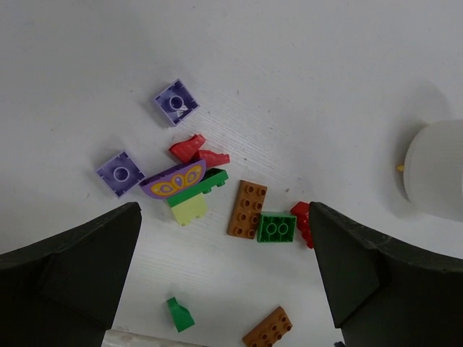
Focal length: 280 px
- In image pixels, stepping by dx = x of the small green brick seen at (277, 225) minus x of the purple brick seen at (119, 173) moves you which way, left or right? Format: JSON
- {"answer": "right"}
- After a horizontal flip of the image, would the small green brick seen at (277, 225) sit on the left side of the purple brick seen at (119, 173)? Format: JSON
- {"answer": "yes"}
